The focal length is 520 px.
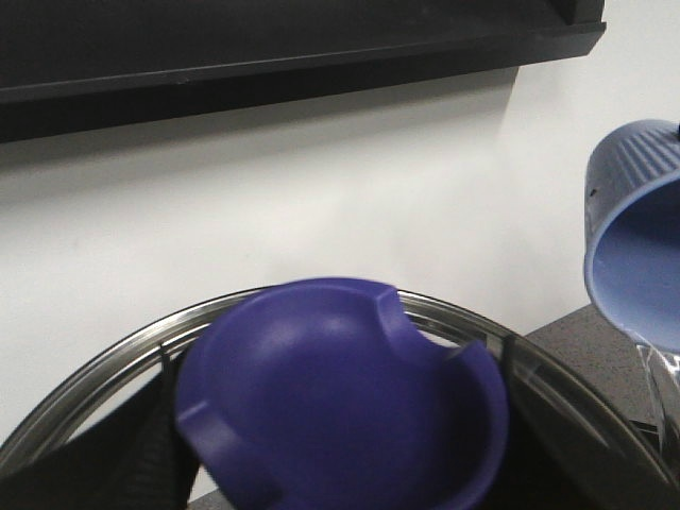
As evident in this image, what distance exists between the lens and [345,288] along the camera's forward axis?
4.71 inches

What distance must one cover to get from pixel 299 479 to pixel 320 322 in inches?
1.34

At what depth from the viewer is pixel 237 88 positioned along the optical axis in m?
0.26

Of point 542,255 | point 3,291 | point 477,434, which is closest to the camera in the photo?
point 477,434

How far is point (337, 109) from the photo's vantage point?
0.37m

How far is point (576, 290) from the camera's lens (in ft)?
1.99

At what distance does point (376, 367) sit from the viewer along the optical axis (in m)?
0.11

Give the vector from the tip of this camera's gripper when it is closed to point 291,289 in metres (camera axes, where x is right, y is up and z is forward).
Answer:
(-0.011, 0.020, 0.002)

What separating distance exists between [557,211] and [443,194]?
0.522 feet

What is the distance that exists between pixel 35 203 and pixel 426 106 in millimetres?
277

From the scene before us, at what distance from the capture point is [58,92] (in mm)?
225

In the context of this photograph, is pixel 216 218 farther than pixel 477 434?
Yes

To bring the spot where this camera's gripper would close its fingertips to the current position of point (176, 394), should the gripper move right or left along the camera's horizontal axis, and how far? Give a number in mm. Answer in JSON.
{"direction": "left", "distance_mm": 28}

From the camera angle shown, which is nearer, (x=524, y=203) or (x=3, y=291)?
(x=3, y=291)

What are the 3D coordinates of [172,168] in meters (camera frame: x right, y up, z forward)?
(-0.104, 0.041, 0.325)

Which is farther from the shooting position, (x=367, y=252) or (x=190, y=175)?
(x=367, y=252)

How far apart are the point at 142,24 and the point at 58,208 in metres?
0.12

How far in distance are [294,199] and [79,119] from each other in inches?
6.56

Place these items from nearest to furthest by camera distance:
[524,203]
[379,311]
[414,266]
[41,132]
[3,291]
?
[379,311] → [41,132] → [3,291] → [414,266] → [524,203]

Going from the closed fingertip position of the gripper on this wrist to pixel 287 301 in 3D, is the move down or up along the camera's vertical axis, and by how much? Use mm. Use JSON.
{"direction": "up", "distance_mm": 18}

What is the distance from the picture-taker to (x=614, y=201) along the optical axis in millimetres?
195

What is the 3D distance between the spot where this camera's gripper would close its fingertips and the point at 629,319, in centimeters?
15.0

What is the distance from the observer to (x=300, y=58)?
0.28 m

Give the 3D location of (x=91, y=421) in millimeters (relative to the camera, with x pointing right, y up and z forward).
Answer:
(-38, -29, 81)

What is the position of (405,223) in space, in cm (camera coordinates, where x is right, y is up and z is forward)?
(5.4, 0.9, 44.0)

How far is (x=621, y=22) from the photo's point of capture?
19.31 inches
